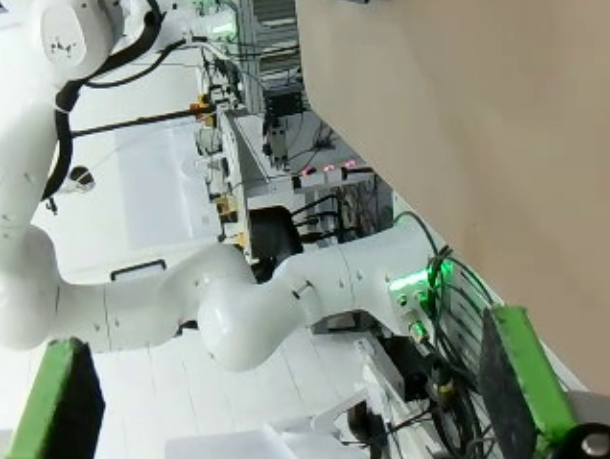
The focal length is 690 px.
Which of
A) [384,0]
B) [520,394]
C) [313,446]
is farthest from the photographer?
[313,446]

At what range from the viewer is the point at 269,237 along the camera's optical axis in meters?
3.489

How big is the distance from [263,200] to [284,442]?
1.795 meters

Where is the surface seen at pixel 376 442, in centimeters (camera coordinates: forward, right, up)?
(136.7, 14.3, -43.4)

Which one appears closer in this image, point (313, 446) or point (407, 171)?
point (407, 171)

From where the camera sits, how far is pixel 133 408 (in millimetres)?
3396

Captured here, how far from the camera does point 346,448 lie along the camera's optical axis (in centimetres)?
130.5

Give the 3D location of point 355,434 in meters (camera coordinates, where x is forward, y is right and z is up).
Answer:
(1.378, 0.101, -0.420)

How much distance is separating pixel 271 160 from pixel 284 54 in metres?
0.746

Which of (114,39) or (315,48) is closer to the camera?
(114,39)

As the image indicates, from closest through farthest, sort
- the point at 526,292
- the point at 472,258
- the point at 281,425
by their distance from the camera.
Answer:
the point at 526,292
the point at 472,258
the point at 281,425

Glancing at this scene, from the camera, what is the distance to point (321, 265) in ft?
3.540

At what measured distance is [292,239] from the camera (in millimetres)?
3526

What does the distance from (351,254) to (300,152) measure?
7.988ft

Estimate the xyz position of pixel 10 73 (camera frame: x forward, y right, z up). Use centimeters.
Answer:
(380.0, -175.2, 88.7)

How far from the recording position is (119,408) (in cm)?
339.8

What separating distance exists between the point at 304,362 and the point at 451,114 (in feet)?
10.460

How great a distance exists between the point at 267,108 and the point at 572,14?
2479mm

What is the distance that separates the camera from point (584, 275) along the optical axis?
0.473 m

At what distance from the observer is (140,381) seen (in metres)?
3.566

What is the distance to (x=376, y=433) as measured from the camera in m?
1.388

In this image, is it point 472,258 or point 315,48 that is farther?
point 315,48

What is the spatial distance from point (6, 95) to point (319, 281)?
11.211 ft
